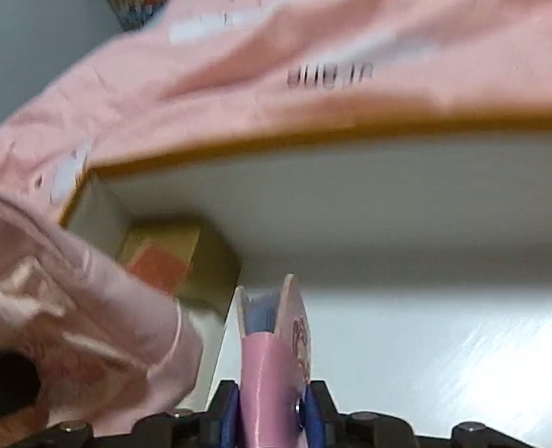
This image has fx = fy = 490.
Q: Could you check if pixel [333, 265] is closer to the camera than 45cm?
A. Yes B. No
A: A
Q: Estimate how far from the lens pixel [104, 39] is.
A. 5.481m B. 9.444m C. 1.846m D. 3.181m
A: C
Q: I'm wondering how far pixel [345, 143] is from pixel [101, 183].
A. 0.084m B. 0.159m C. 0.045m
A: B
